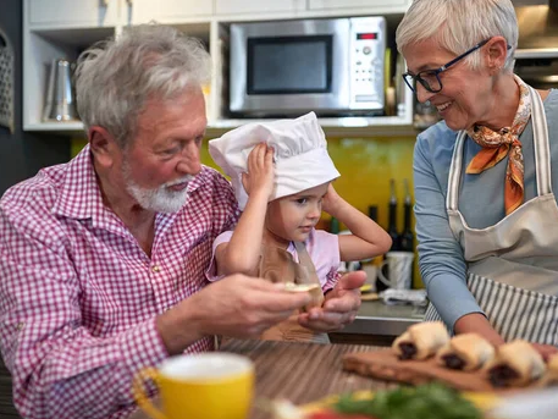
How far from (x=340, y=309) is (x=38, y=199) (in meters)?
0.70

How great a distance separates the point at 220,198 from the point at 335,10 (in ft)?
4.72

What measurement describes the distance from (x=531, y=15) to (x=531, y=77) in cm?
27

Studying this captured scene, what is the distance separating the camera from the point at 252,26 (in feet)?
9.41

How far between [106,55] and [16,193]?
37cm

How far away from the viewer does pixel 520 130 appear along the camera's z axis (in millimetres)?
1581

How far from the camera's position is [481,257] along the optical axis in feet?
5.36

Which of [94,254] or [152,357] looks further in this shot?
[94,254]

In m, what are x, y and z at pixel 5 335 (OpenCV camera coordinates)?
(-0.54, 0.25, 1.28)

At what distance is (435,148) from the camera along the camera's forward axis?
173 cm

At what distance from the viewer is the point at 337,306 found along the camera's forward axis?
51.8 inches

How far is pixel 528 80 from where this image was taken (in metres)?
2.76

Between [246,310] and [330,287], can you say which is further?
[330,287]

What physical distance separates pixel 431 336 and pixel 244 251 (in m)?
0.56

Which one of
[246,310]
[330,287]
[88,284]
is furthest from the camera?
[330,287]

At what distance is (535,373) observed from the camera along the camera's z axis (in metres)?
0.92

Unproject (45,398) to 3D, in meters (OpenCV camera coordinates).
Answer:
(-0.43, 0.35, 1.18)

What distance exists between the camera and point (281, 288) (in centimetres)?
113

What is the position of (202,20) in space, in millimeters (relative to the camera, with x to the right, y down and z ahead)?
(-353, -869, 2930)

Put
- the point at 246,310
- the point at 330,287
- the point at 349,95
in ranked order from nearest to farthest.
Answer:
the point at 246,310
the point at 330,287
the point at 349,95

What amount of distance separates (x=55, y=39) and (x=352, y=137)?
1.63 meters

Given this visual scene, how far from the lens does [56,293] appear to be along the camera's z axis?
4.15 feet

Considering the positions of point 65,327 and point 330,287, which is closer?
point 65,327
